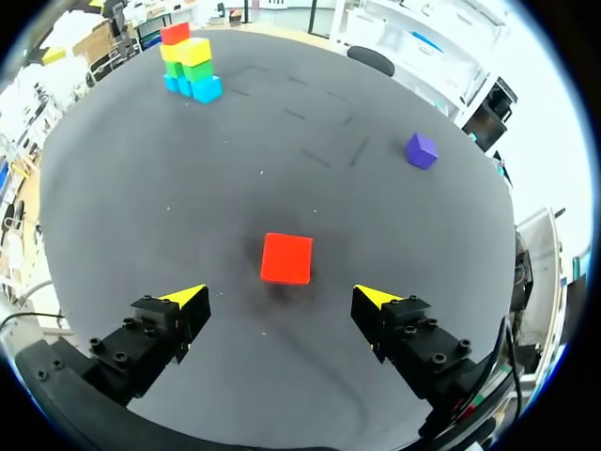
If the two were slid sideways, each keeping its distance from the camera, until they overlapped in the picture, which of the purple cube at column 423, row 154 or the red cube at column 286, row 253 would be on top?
the red cube
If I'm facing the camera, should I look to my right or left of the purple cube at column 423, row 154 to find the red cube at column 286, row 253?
right
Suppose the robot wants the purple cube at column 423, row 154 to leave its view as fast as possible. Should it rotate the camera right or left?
left
